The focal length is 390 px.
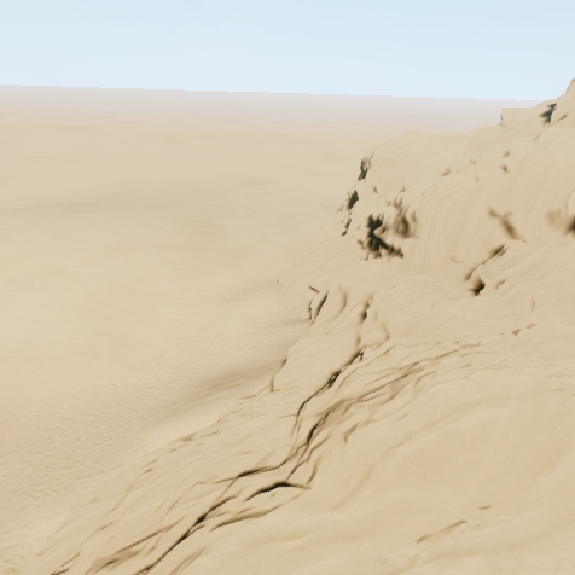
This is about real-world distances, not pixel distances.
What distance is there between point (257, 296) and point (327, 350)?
19.7 metres

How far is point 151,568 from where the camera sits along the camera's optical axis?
499 inches

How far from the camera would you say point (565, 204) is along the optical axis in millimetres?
22124

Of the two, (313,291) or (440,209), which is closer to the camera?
(440,209)

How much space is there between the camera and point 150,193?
79270 mm

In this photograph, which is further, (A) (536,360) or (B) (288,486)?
(A) (536,360)

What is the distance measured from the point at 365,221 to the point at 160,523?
34167 mm

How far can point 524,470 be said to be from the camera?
12.2 meters

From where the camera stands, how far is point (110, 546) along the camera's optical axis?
15.9 m

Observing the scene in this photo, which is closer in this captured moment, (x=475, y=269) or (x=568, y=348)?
(x=568, y=348)

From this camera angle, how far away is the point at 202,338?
116 feet

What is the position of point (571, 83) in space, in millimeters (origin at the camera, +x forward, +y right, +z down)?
(32569, 24977, -17827)

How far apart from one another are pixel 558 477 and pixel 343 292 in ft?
57.7

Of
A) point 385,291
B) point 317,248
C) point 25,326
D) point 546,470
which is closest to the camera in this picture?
point 546,470

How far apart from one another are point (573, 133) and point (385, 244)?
15.3 m

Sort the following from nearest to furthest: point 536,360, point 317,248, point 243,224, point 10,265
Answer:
point 536,360
point 10,265
point 317,248
point 243,224

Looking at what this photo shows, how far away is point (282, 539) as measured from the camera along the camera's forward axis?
11.6 metres

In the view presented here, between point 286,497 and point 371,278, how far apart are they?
18.1m

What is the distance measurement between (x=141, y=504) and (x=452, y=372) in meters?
13.8

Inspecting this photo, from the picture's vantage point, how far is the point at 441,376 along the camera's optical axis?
12.9 metres

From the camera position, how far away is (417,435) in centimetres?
1177

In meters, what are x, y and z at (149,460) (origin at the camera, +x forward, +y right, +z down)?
(23.35, -8.12, 10.29)

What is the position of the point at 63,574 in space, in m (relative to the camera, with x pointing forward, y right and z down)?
(16.39, -9.16, 11.82)
